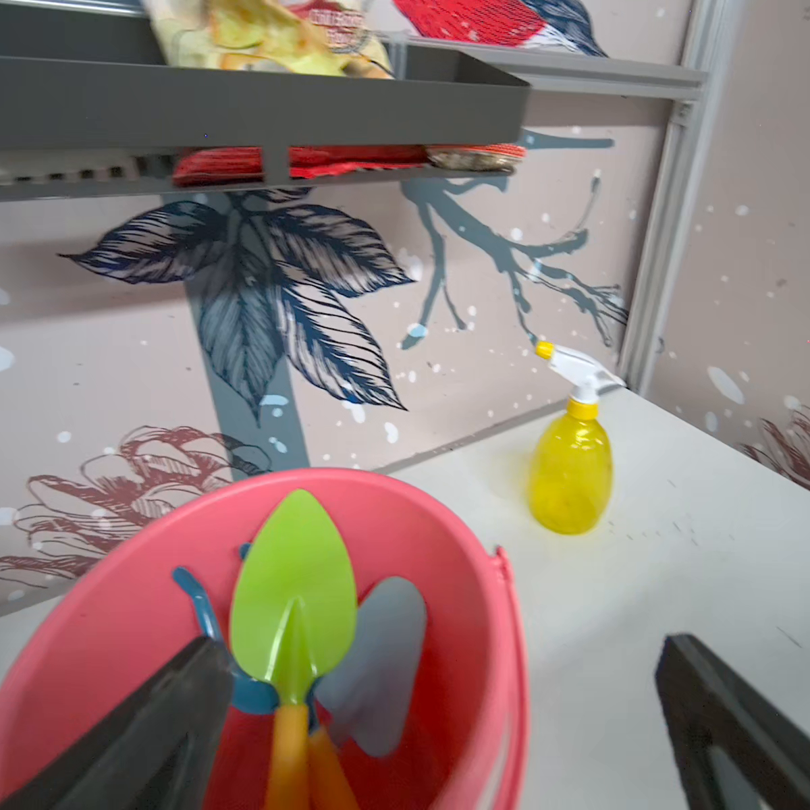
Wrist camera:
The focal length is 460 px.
Operator: If the gripper needs to retreat from the lime-green plastic spade located at (x=293, y=595), does it go right or left from the camera's viewpoint?
Robot: Right.
Operator: Going by the picture, should the pink bucket located at (x=123, y=622) be shifted right or left to make it less off-centre?
Robot: Right.
